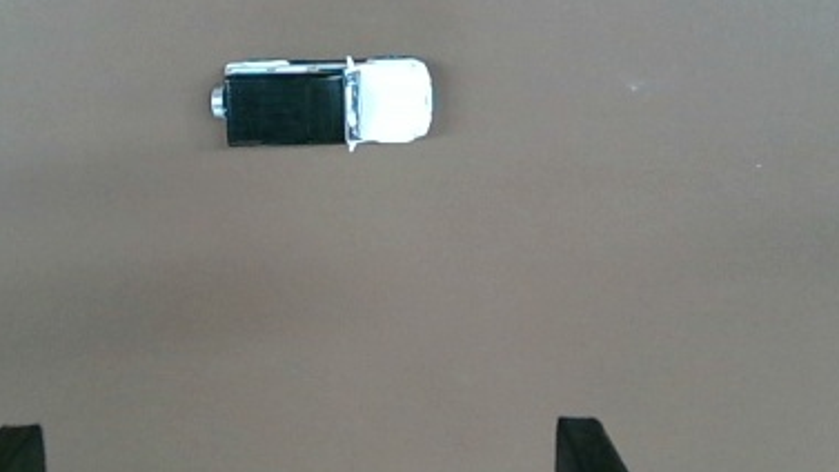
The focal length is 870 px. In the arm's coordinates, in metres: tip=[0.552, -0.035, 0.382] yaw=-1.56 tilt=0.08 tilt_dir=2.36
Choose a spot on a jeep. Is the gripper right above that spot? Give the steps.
Jeep: at (321, 103)
Going straight down, the gripper lands at: (376, 128)
Offset right in the picture ≈ -0.033 m
Offset up in the picture ≈ 0.017 m
Picture right, in the arm's axes = (cos(yaw), sin(yaw)) = (cos(-1.56), sin(-1.56)) = (0.011, -1.000)
Picture up, in the arm's axes = (-sin(yaw), cos(yaw)) = (1.000, 0.011)
Move = offset right × picture right + offset up × picture up = -0.033 × (0.011, -1.000) + 0.017 × (1.000, 0.011) = (0.017, 0.033) m
Goal = tip + move = (0.552, -0.035) + (0.017, 0.033) = (0.569, -0.002) m
Length of the move = √(0.017² + 0.033²) = 0.037 m
Lined up (within 0.02 m)? 0.037 ≥ 0.02, so no
